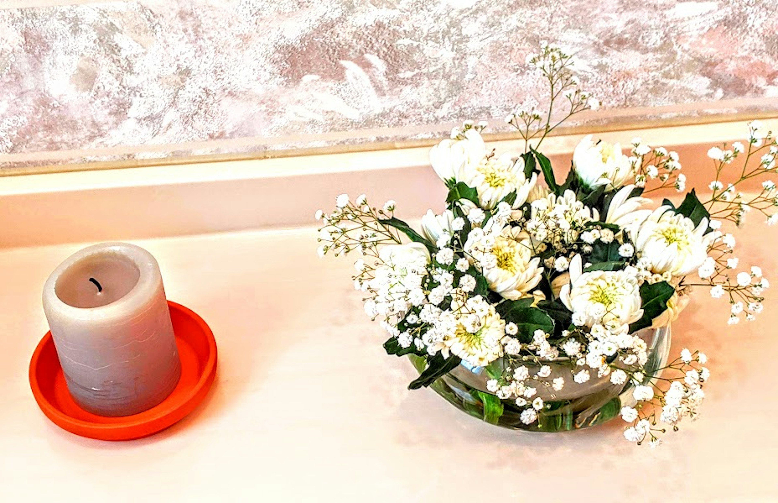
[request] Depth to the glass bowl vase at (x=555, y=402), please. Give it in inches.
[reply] 26.1 inches.
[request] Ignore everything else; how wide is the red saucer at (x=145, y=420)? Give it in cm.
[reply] 10.4 centimetres wide.
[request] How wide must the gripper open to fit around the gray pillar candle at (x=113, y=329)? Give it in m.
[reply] Something like 0.064 metres.
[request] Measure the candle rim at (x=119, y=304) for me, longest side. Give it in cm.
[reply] Around 6.4 centimetres long.
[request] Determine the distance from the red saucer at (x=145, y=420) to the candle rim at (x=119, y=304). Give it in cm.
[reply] Around 7.4 centimetres.
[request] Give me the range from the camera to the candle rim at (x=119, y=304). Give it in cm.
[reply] Estimated at 64.8 centimetres.
